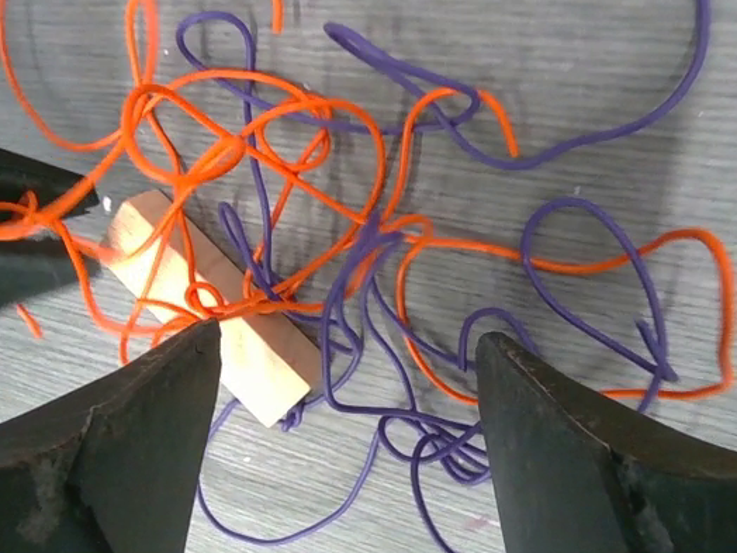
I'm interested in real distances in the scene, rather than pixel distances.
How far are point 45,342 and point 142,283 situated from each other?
0.08 meters

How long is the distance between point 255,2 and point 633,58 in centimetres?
9.0

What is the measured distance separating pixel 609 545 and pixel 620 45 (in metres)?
0.10

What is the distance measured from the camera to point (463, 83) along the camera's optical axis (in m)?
0.14

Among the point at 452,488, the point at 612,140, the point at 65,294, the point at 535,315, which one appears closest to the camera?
the point at 612,140

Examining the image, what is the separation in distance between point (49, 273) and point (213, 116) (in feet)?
0.20

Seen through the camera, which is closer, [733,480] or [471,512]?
[733,480]

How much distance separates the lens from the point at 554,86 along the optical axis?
0.433 feet

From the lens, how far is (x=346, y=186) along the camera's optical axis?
15.9 centimetres

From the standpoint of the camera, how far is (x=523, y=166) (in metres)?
0.14

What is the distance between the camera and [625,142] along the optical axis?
0.13 metres

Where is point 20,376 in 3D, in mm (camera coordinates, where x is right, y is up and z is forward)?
(-141, -40, 242)

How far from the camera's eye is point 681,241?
0.13m

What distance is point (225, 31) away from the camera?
15.6cm

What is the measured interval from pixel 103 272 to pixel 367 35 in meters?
0.12

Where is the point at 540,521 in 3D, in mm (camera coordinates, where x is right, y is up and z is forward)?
(28, -39, 98)

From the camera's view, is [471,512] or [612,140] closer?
[612,140]

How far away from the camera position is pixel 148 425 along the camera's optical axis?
0.323ft

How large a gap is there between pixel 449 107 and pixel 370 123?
0.064 feet

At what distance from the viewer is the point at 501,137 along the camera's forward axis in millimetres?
140

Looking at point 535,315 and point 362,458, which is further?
point 362,458

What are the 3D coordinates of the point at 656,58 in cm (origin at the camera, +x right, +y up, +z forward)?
(5.8, 4.4, 12.3)

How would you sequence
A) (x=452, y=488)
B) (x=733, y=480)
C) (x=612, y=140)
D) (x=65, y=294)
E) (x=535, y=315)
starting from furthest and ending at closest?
(x=65, y=294) → (x=452, y=488) → (x=535, y=315) → (x=612, y=140) → (x=733, y=480)
